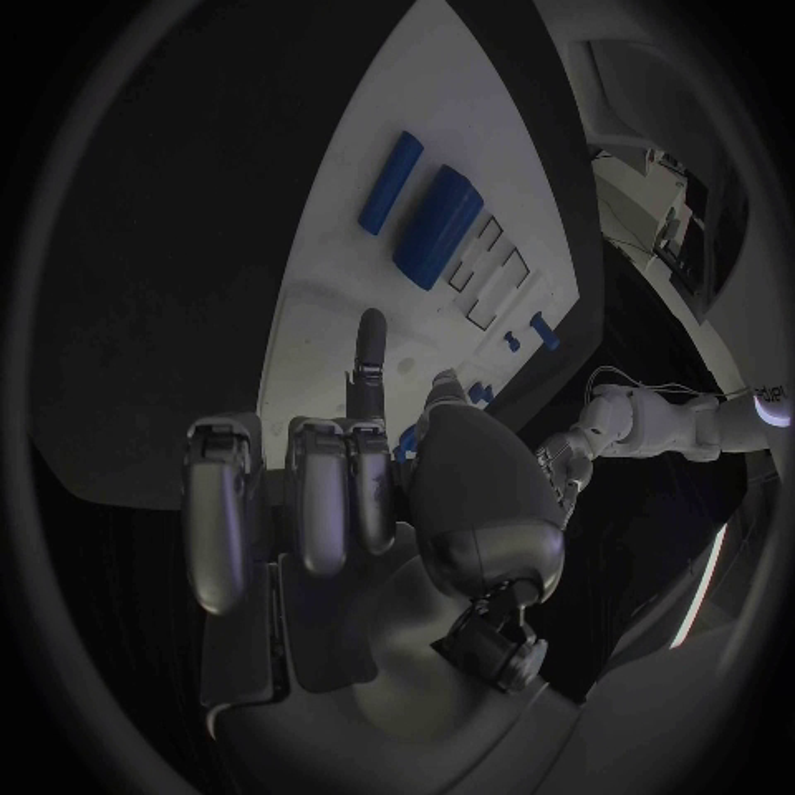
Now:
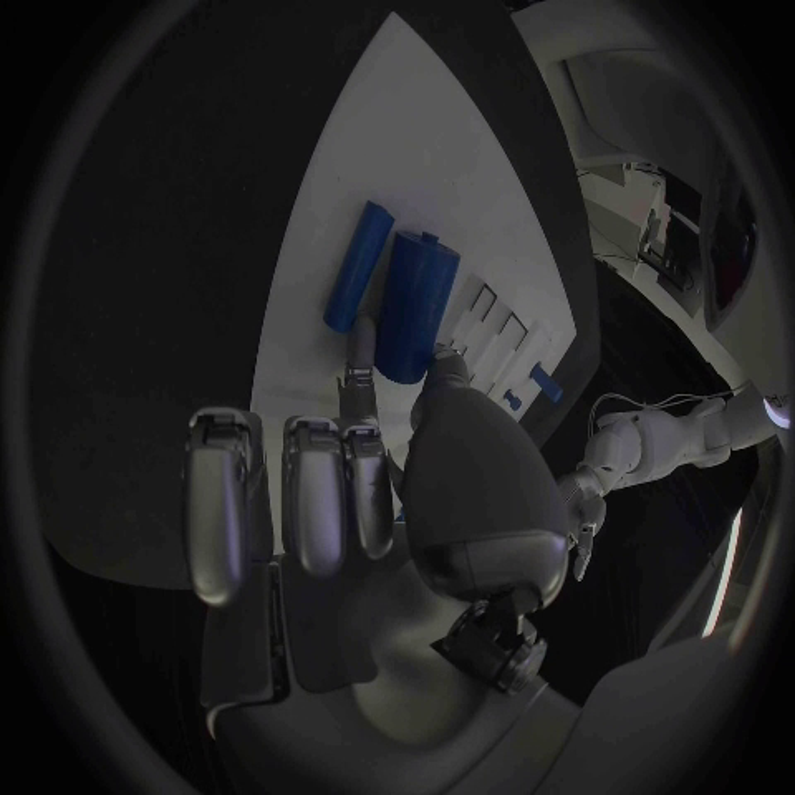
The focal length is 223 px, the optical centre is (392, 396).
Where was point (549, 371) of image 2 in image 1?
[550, 325]
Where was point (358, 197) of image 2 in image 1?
[395, 127]
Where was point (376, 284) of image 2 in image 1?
[402, 200]
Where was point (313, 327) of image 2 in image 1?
[346, 227]
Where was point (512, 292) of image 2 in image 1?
[521, 240]
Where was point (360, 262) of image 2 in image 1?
[393, 176]
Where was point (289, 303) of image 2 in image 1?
[329, 204]
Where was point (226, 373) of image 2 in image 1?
[264, 260]
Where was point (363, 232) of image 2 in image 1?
[397, 154]
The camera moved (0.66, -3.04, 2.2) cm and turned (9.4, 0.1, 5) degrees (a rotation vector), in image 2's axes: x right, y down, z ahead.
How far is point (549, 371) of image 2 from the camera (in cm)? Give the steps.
Match in image 1: (550, 325)
Lens distortion: too large to triangulate
Estimated depth ≈ 29.2 cm
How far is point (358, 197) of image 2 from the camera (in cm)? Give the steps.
Match in image 1: (395, 127)
Lens distortion: too large to triangulate
Estimated depth ≈ 8.4 cm
